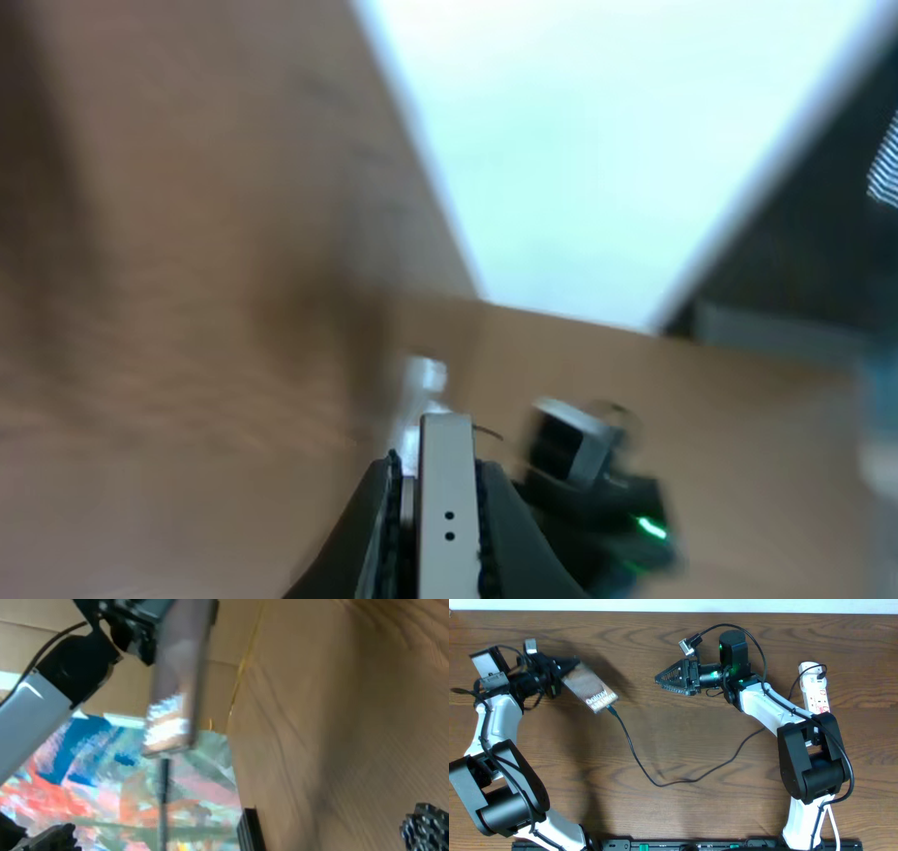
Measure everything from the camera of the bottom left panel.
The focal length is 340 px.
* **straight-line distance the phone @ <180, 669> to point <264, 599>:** 63 centimeters
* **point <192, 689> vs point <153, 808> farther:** point <153, 808>
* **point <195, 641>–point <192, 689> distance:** 3 centimeters
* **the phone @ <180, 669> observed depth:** 21 centimeters
